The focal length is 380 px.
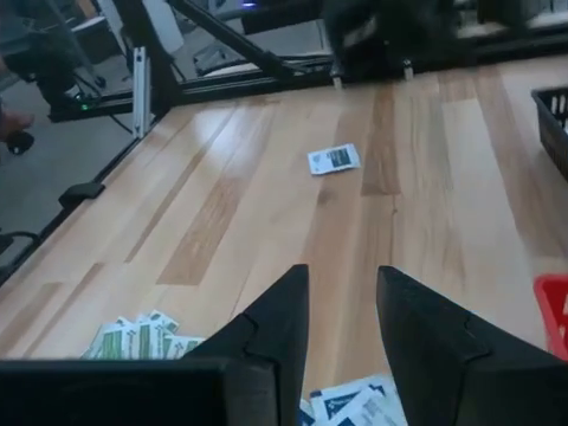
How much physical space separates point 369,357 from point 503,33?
21.46 inches

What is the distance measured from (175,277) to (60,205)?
263mm

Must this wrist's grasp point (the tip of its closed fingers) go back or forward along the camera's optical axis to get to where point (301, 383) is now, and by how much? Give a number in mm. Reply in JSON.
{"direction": "back", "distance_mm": 20}

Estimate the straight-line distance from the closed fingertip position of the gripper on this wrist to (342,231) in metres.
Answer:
0.239

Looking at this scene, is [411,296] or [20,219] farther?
[20,219]

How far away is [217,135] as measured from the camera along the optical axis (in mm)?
568

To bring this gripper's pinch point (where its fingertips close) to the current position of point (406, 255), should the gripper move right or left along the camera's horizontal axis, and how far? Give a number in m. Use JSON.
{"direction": "right", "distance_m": 0.082}

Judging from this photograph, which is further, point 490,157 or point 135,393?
point 490,157

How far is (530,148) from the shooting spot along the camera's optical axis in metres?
0.364

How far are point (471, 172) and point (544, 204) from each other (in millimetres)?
74

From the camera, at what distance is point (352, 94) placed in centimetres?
56.5

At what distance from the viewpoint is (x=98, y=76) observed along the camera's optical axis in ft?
2.492

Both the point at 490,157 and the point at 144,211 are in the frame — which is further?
the point at 144,211

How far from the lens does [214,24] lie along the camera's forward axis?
585 mm

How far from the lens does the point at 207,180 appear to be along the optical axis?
0.475 metres

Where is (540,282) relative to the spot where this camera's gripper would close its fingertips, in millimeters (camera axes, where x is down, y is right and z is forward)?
(17, 116, 82)

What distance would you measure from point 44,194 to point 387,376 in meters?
0.486

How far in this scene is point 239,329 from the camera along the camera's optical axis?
0.069 meters

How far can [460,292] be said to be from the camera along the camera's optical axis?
26.4 centimetres

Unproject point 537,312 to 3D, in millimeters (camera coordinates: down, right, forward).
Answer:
(65, 165, 238)

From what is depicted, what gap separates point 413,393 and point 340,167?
0.357 metres

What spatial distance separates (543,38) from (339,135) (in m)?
0.328

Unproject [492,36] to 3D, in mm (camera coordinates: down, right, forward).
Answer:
(-265, 313, 552)

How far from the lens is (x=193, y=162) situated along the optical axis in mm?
520

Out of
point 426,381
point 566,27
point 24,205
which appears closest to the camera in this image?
point 426,381

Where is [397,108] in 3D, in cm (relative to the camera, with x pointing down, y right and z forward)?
(-13.8, 14.9, 49.5)

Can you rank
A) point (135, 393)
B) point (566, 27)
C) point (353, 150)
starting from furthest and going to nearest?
point (566, 27)
point (353, 150)
point (135, 393)
